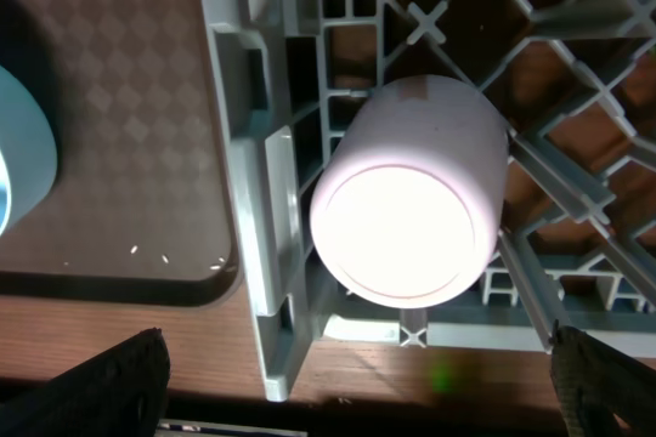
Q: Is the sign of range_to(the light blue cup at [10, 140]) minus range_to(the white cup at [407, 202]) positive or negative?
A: positive
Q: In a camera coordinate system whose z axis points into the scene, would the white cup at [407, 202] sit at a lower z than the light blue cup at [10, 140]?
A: yes
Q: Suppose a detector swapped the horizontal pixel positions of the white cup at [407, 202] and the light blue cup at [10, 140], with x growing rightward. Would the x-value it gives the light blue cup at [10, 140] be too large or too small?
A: too large
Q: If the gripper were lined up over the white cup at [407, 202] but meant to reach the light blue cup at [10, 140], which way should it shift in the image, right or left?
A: left
